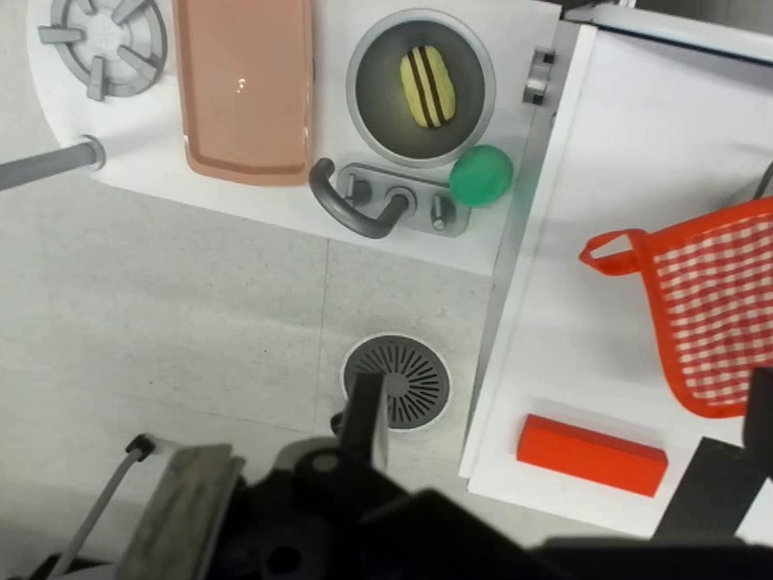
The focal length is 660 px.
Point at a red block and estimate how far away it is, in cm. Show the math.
Location: (591, 454)
Endpoints: (520, 435), (663, 476)
Size in pixels = √((663 − 520)² + (476 − 435)²) = 149 px
Physical size ≈ 9.4 cm
Distance from the camera = focal length × physical size ÷ size in pixels = 660 × 9.4 ÷ 149 = 41.6 cm
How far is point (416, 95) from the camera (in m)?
0.721
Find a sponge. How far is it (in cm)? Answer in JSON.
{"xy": [428, 87], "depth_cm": 71.6}
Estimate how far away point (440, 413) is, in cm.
142.9
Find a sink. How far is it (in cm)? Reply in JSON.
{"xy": [379, 111], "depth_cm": 74.0}
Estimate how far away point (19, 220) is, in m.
1.408
